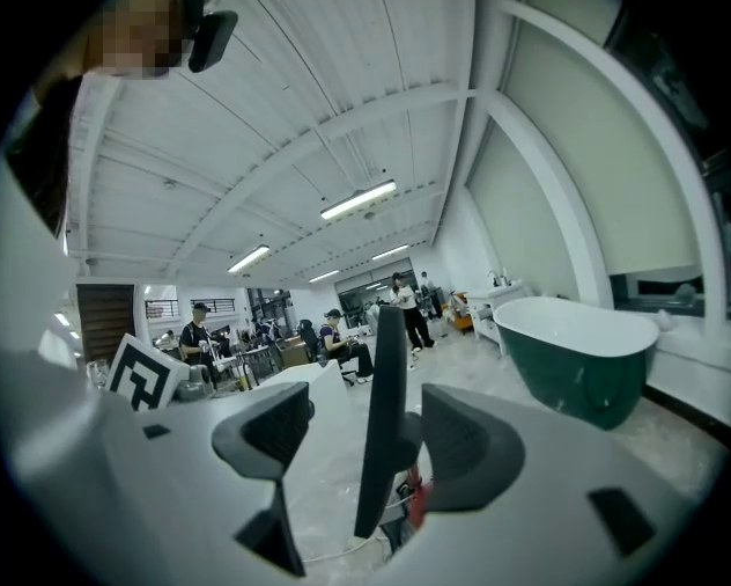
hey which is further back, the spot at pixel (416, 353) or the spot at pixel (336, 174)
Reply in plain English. Of the two, the spot at pixel (416, 353) and the spot at pixel (336, 174), the farther is the spot at pixel (416, 353).
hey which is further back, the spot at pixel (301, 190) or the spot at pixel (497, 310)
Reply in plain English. Of the two, the spot at pixel (301, 190) and the spot at pixel (497, 310), the farther is the spot at pixel (301, 190).
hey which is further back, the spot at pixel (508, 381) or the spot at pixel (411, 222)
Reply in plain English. Of the two, the spot at pixel (508, 381) and the spot at pixel (411, 222), the farther is the spot at pixel (411, 222).
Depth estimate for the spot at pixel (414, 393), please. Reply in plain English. The camera is separated from the spot at pixel (414, 393) by 5.6 feet.
